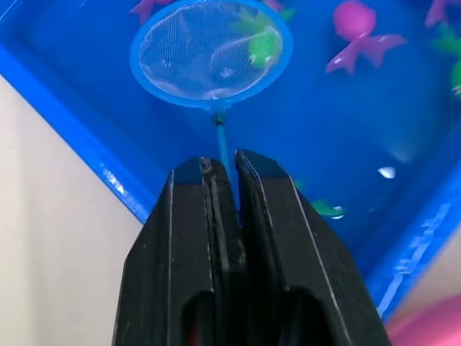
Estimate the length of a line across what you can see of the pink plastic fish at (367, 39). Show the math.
Physical size ≈ 2.9 cm
Opposite edges: (341, 36), (402, 44)
Apparent size = √((402 − 341)² + (44 − 36)²) = 62 px
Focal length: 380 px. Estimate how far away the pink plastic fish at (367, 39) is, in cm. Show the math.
Depth = focal length × physical size ÷ apparent size = 380 × 2.9 ÷ 62 = 17.8 cm
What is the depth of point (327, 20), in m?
0.201
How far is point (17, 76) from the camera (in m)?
0.192
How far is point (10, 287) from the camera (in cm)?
23.3
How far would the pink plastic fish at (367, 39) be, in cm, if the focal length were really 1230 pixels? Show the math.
Depth = focal length × physical size ÷ apparent size = 1230 × 2.9 ÷ 62 = 57.5 cm
